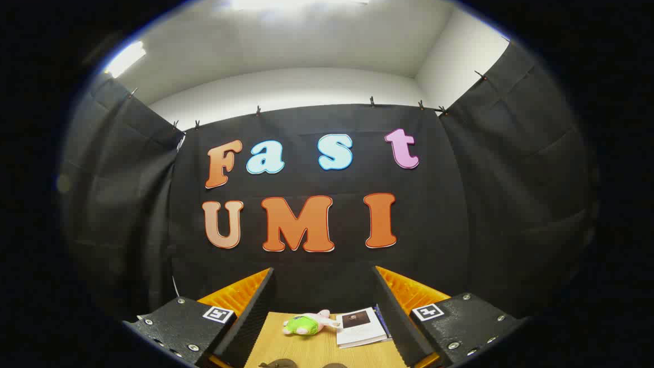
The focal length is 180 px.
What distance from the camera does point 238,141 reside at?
111.4cm

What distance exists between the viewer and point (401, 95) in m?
1.847

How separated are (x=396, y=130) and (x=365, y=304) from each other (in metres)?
1.148

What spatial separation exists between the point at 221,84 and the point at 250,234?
94.06 inches

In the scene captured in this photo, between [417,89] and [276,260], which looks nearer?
[276,260]

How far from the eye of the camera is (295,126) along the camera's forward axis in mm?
1112

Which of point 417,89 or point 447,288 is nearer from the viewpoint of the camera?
point 447,288

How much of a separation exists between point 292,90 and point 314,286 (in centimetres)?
205.7

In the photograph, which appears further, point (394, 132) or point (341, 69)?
point (341, 69)

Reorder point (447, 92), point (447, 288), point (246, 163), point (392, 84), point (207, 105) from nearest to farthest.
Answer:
point (447, 288), point (246, 163), point (447, 92), point (207, 105), point (392, 84)

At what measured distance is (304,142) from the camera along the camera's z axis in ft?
3.458

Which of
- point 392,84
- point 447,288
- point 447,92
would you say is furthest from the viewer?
point 392,84

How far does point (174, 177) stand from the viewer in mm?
1022

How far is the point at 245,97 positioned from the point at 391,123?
1.639 metres

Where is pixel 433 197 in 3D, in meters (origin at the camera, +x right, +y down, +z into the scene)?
(0.574, 0.077, 0.872)

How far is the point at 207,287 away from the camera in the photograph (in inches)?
29.57

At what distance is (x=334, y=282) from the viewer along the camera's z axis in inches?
29.91

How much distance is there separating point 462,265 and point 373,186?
29.01 inches

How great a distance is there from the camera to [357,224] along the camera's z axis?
2.820 ft

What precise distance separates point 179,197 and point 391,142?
144.7 cm

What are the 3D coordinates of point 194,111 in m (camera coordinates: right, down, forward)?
(-1.655, -1.081, 1.688)

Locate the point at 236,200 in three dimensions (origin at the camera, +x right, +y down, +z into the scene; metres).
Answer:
(-0.510, 0.102, 0.948)

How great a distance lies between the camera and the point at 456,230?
78.1 centimetres
